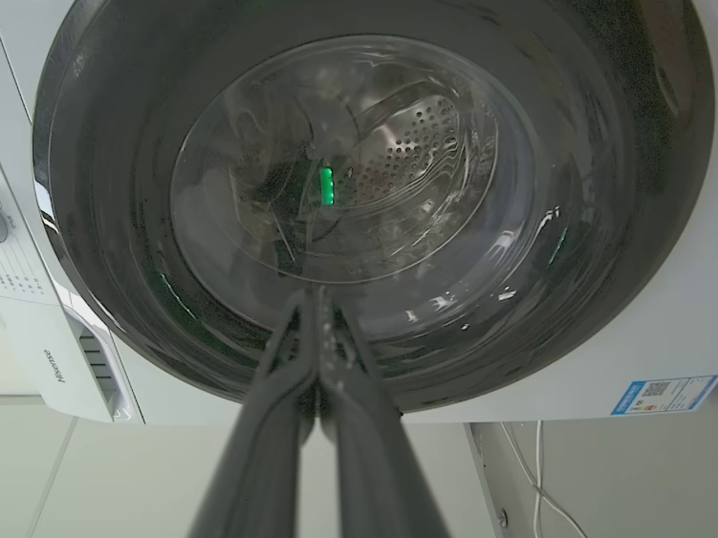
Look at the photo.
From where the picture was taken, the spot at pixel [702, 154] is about 35.7 cm away.
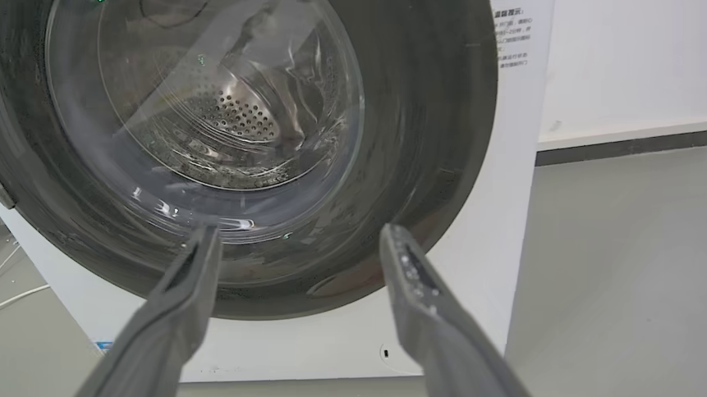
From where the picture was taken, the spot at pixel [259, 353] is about 60.3 cm away.
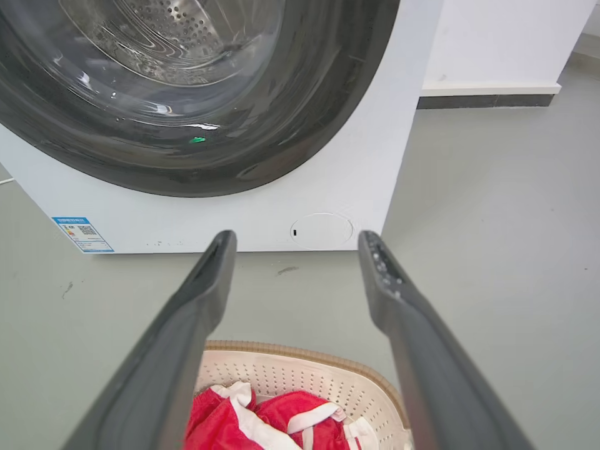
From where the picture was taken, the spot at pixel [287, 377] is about 42.1 cm away.
